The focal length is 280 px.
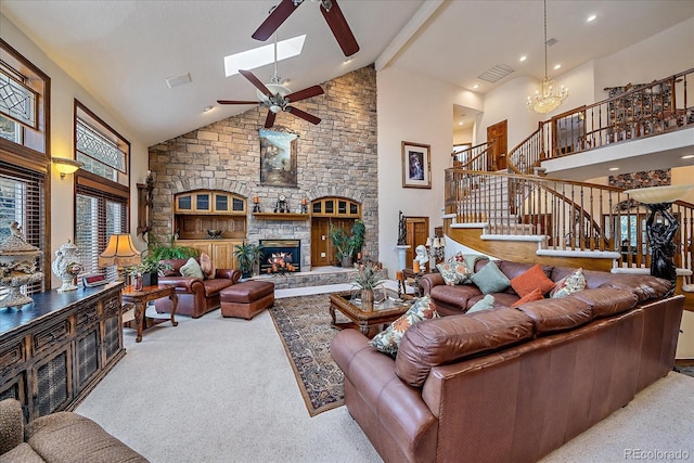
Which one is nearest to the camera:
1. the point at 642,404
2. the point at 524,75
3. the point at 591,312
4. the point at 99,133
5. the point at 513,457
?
the point at 513,457

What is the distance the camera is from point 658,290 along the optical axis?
222 centimetres

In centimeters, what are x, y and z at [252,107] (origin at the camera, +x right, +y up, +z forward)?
(-218, 284, 641)

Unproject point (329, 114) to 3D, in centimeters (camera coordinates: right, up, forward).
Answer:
(-46, 300, 715)

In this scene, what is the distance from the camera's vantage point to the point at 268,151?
657 centimetres

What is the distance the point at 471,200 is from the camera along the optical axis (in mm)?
5410

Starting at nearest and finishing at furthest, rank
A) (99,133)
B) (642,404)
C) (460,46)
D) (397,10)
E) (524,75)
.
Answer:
(642,404) → (99,133) → (397,10) → (460,46) → (524,75)

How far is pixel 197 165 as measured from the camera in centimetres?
608

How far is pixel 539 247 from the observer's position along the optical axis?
420 cm

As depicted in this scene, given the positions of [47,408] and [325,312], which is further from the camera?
[325,312]

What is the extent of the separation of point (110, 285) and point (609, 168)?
8259 mm

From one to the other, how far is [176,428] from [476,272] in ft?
12.5

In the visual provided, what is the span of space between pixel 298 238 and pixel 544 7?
22.5ft

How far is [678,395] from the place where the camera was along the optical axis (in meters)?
2.17

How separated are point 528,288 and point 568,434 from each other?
186 centimetres

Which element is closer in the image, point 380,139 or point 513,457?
point 513,457

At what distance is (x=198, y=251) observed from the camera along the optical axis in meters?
5.92

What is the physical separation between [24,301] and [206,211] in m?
4.42

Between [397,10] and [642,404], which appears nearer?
[642,404]

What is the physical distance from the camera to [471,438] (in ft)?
4.01

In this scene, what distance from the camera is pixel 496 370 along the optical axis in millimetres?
1249

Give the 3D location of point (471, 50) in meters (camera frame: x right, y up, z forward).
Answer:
(3.03, 4.42, 6.81)

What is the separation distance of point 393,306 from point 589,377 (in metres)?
1.78
